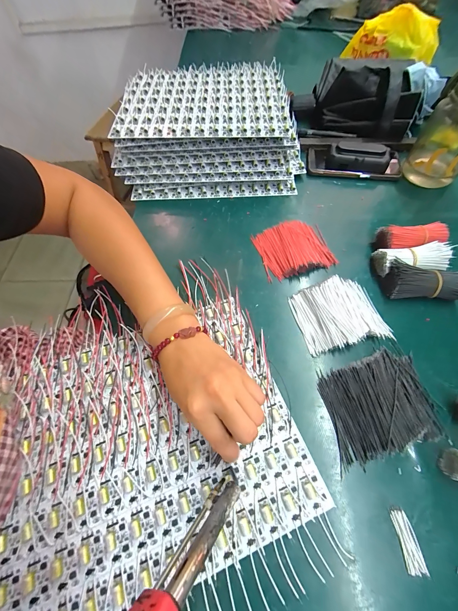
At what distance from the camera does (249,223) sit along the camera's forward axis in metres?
0.41

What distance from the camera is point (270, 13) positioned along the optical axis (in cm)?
76.5

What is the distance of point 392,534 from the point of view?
22.2 centimetres

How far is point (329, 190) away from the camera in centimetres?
44.5

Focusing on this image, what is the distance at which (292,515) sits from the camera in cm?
22.9

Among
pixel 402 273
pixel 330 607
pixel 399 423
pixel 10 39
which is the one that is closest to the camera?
pixel 330 607

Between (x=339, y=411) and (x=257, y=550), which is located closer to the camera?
(x=257, y=550)

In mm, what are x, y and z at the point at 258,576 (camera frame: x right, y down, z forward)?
(25, 230, 212)

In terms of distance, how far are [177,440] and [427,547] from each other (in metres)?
0.24

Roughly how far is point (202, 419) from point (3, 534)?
210 millimetres

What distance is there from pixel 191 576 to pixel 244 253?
0.34m

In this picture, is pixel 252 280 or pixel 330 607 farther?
pixel 252 280

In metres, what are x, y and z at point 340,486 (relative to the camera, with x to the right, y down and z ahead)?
(0.107, 0.174, 0.240)

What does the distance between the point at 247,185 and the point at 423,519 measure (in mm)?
489

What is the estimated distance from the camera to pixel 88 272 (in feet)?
2.22

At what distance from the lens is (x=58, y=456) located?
0.25 meters

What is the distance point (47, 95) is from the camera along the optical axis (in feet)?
3.73

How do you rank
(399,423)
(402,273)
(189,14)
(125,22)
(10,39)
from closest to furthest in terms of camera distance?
(399,423) → (402,273) → (189,14) → (125,22) → (10,39)

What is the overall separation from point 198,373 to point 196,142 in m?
0.38

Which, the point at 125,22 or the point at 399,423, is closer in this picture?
the point at 399,423

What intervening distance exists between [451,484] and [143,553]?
0.965ft

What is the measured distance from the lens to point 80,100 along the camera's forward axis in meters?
1.14

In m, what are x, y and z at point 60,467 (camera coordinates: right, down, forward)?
(-0.168, 0.161, 0.248)
